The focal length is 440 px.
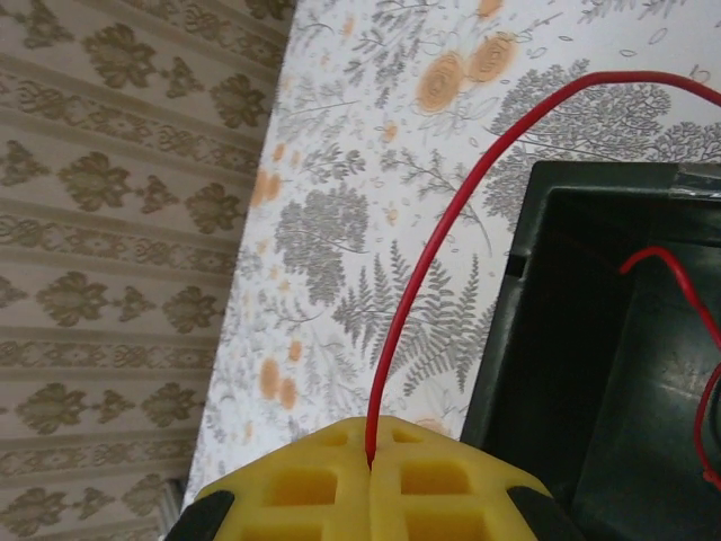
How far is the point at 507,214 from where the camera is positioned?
0.240m

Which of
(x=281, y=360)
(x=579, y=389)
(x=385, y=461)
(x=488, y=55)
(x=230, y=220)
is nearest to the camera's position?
(x=385, y=461)

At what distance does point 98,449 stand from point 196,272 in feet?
0.869

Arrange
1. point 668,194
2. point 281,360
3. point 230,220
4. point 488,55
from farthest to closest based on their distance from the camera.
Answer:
point 230,220 → point 281,360 → point 488,55 → point 668,194

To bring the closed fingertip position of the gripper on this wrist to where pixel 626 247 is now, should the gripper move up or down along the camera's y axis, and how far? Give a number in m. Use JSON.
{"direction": "up", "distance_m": 0.044}

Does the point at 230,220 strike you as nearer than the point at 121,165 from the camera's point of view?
No

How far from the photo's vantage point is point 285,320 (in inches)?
16.55

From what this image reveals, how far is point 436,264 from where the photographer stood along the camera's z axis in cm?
27.7

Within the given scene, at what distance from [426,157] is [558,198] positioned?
0.170 meters

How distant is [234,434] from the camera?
47.6 cm

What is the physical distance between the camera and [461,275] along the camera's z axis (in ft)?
0.852

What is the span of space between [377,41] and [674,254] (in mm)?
287

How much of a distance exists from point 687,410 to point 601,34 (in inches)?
6.86

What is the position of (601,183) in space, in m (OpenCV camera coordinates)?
(0.068, -0.025, 0.125)

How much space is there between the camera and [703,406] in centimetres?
15.8

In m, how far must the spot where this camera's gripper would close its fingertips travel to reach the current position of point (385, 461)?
0.023

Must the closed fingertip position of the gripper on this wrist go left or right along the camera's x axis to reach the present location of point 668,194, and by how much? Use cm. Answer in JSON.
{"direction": "right", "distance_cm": 7.6}

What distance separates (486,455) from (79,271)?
0.565m

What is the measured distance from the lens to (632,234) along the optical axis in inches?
6.08

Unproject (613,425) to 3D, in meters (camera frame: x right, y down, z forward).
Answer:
(0.104, 0.065, 0.181)

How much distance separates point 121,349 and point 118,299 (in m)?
0.068

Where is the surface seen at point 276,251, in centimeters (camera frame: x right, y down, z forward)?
(-9.0, -1.9, 45.5)

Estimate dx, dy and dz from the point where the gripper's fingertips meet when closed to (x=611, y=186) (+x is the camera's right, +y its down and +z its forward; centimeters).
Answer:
(6.8, -5.9, 2.9)

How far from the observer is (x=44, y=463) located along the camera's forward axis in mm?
541

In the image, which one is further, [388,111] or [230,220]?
[230,220]

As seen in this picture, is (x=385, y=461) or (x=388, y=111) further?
(x=388, y=111)

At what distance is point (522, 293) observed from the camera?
140mm
